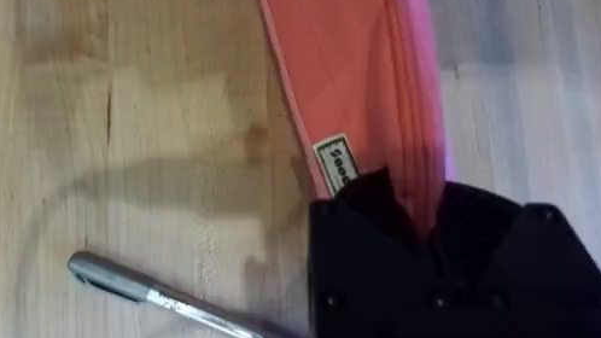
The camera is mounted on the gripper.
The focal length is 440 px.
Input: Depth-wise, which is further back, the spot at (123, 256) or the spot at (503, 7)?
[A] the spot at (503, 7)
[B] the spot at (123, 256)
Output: [A]
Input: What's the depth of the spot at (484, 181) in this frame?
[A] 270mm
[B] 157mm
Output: [A]
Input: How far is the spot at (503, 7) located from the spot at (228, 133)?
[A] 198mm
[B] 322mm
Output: [A]
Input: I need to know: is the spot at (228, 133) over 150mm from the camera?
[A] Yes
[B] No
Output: [A]
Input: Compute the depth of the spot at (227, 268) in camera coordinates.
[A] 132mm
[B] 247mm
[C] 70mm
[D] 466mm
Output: [B]
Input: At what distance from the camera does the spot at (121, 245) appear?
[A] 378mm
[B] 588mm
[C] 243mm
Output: [C]
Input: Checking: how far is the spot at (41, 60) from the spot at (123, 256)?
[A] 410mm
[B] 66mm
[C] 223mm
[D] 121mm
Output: [D]
